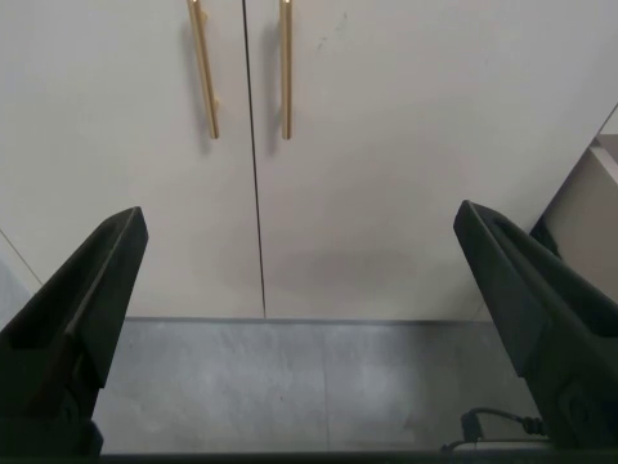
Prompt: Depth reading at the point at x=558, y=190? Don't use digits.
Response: sixty-three centimetres

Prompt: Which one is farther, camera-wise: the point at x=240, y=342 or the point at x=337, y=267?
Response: the point at x=240, y=342

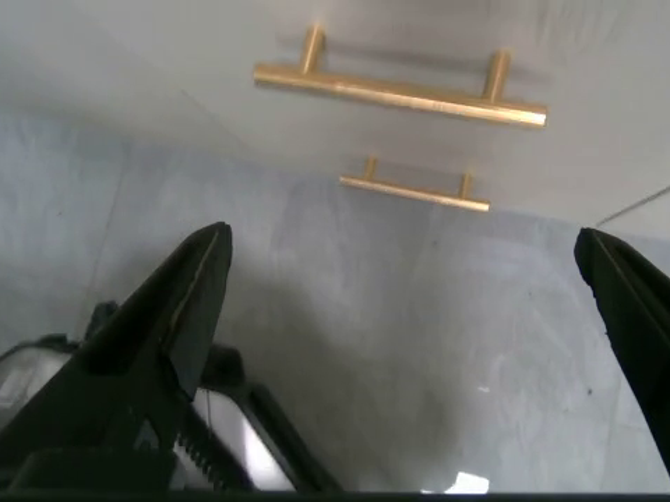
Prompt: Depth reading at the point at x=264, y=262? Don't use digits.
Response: sixty-nine centimetres

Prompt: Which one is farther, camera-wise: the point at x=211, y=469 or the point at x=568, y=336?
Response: the point at x=568, y=336

